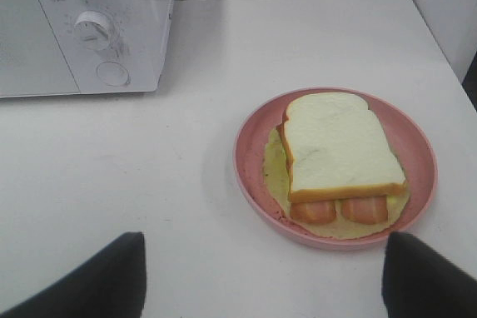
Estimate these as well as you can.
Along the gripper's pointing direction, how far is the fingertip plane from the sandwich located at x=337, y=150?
10.9 in.

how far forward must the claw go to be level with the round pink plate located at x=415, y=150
12.5 in.

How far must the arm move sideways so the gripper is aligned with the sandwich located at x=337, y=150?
3.0 in right.

